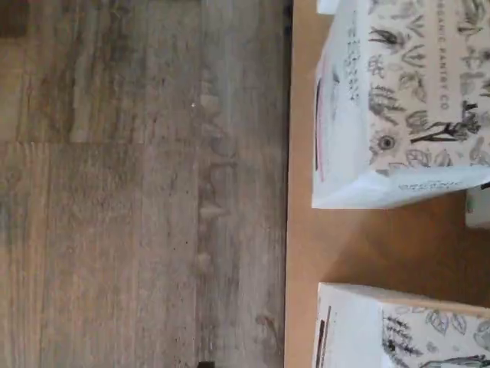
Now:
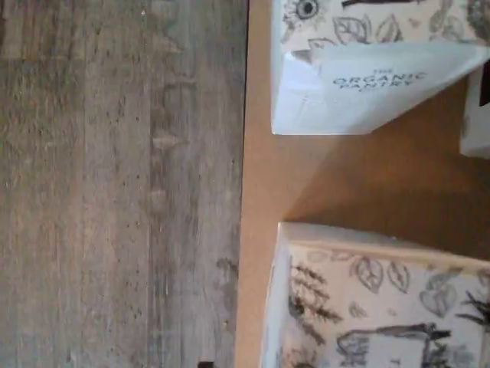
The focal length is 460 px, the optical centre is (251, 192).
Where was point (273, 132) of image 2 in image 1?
[313, 206]
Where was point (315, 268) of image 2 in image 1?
[401, 318]
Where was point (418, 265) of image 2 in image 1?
[471, 315]
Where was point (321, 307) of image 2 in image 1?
[407, 346]
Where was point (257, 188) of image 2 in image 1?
[300, 253]
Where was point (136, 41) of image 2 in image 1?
[187, 128]
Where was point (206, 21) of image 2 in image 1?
[245, 112]
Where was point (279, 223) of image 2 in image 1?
[320, 283]
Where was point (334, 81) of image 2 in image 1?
[399, 186]
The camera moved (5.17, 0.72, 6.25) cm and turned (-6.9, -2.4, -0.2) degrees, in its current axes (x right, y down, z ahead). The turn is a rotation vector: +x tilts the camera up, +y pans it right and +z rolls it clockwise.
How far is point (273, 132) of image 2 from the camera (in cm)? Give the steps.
In image 1: (313, 206)
Lens distortion: small
Without the rotation = (313, 206) rotated by (6.9, 2.4, 0.2) degrees = (333, 151)
Shift in x = 333 - 273 = 60 px
Pixels from centre = 333 - 251 = 82 px
Depth = (focal length * move right - pixels from centre * move ahead) / shift = (460 * 5.17 - 82 * 6.25) / 60 = (2378.2 - 512.5) / 60 = 1865.7 / 60 = 31.1 cm
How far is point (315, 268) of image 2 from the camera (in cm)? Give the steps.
In image 1: (401, 318)
Lens distortion: small
Without the rotation = (401, 318) rotated by (6.9, 2.4, 0.2) degrees = (418, 262)
Shift in x = 418 - 315 = 103 px
Pixels from centre = 418 - 251 = 167 px
Depth = (focal length * move right - pixels from centre * move ahead) / shift = (460 * 5.17 - 167 * 6.25) / 103 = (2378.2 - 1043.75) / 103 = 1334.45 / 103 = 13.0 cm
